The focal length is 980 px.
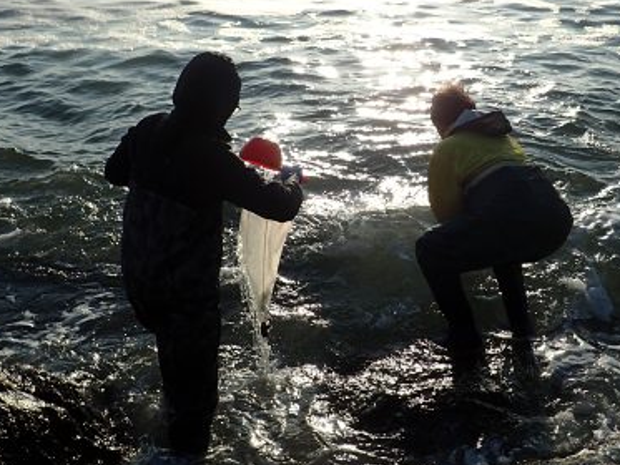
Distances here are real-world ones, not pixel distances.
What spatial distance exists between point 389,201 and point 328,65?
666 centimetres

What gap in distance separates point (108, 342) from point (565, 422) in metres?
3.65

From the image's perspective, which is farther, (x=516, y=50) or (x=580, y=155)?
(x=516, y=50)

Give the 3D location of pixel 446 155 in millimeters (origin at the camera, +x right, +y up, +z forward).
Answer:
(990, 560, 7029)

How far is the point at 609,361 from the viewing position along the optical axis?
7.45 meters

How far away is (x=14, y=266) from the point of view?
9.54 meters

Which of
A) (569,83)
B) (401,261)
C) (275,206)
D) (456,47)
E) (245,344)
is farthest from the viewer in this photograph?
(456,47)

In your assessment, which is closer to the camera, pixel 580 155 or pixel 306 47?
pixel 580 155

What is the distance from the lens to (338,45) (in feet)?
60.8

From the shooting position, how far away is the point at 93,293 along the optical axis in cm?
899

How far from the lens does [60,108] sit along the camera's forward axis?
47.7 ft

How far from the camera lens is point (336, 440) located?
649cm

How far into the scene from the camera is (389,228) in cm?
1011

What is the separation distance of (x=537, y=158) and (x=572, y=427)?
601cm

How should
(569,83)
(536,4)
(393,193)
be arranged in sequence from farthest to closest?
(536,4)
(569,83)
(393,193)

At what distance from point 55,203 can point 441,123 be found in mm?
5269

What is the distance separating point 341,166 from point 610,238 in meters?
3.65

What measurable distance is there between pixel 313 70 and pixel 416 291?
336 inches

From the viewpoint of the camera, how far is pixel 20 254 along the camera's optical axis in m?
9.77

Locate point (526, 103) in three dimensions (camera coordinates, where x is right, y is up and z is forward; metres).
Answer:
(3.24, 1.93, 14.38)

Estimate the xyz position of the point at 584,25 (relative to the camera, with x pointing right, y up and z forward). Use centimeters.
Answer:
(570, 429, 1976)

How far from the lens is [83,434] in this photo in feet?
20.2

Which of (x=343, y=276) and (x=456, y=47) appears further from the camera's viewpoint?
(x=456, y=47)
